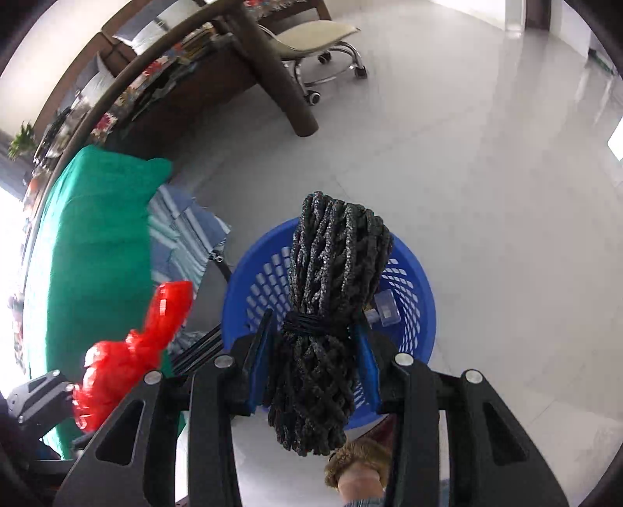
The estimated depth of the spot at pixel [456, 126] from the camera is 51 cm.
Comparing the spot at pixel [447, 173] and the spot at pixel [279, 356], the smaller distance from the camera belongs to the spot at pixel [279, 356].
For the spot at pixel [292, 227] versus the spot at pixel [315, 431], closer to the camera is the spot at pixel [315, 431].
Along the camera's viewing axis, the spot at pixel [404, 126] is 56 cm out.
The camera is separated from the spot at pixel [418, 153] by 53 cm.
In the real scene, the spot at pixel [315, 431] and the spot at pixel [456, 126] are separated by 75 cm, point to point.
